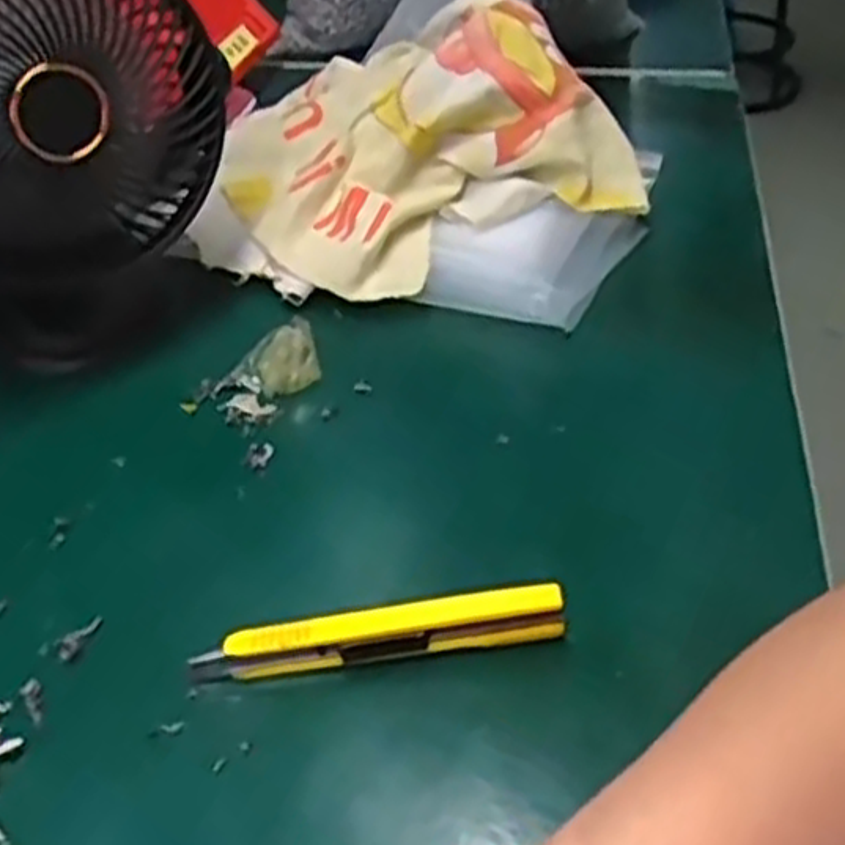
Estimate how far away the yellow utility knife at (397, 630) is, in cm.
36.0
